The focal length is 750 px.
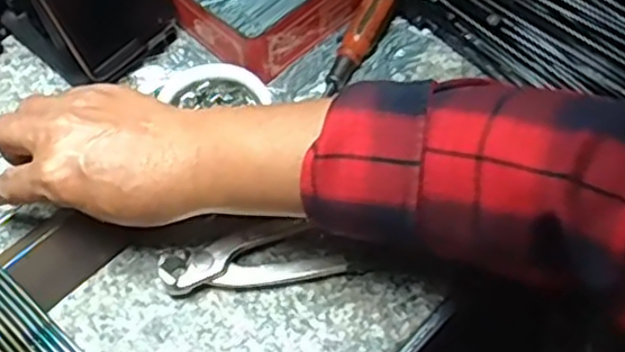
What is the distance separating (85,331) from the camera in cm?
41.7

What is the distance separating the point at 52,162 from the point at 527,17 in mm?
324

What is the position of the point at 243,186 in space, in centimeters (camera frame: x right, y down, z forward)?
(-3.4, 0.5, 36.7)

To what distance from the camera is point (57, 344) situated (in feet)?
1.30

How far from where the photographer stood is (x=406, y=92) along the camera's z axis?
353mm

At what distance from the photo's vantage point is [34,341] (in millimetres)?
395

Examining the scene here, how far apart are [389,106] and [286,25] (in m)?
0.18

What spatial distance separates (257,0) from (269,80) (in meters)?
0.05

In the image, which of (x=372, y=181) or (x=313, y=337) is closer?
(x=372, y=181)

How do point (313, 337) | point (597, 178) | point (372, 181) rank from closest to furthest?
point (597, 178) → point (372, 181) → point (313, 337)

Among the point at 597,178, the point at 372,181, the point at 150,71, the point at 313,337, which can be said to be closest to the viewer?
the point at 597,178

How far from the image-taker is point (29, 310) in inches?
15.77

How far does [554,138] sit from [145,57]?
0.31m

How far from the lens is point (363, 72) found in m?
0.52

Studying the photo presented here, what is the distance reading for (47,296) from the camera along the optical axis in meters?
0.43

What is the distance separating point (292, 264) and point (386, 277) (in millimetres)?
54

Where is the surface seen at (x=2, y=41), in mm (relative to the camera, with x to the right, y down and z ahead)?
(-226, -98, 534)

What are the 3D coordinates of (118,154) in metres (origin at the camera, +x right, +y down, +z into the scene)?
(-0.098, -0.011, 0.375)

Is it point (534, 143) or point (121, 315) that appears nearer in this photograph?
point (534, 143)

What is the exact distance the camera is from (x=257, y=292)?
42.8 centimetres

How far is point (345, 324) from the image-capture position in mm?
421

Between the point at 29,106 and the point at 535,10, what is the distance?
33.1 cm

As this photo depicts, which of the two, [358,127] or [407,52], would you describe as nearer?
[358,127]
